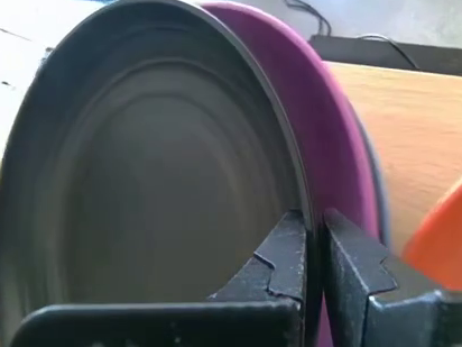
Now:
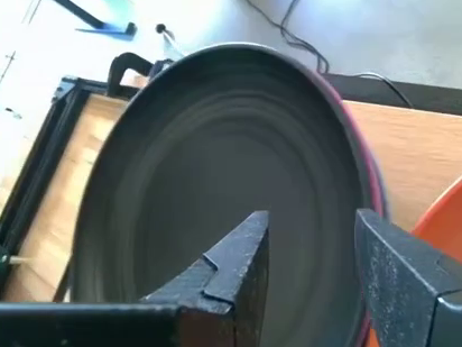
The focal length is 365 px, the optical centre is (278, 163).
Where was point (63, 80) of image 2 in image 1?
[47, 50]
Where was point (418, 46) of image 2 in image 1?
[426, 5]
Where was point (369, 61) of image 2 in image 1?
[373, 22]
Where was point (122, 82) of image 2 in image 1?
hidden
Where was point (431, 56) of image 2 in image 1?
[439, 15]
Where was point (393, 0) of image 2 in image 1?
out of view
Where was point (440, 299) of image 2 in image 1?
on the gripper
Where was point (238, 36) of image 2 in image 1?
out of view
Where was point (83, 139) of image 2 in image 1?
hidden
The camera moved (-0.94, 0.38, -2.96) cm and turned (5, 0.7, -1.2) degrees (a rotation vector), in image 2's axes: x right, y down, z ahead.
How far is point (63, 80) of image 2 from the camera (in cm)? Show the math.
In image 1: (47, 50)
Lens distortion: small
Without the rotation = (47, 50) rotated by (-5, -0.7, 1.2) degrees = (48, 79)
Disparity in x = 48 - 63 = -15 px
Pixels from centre = 48 - 278 = -230 px
Depth = (focal length * move right - pixels from centre * move ahead) / disparity = (365 * (-0.94) - (-230) * (-2.96)) / (-15) = (-343.1 - 680.8) / (-15) = -1023.9 / (-15) = 68.3 cm
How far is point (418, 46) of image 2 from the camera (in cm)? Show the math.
In image 1: (426, 5)
Lens distortion: small
Without the rotation = (426, 5) rotated by (-5, -0.7, 1.2) degrees = (419, 45)
Disparity in x = 419 - 418 = 1 px, too small to triangulate
Depth by eye ≈ 130.4 cm
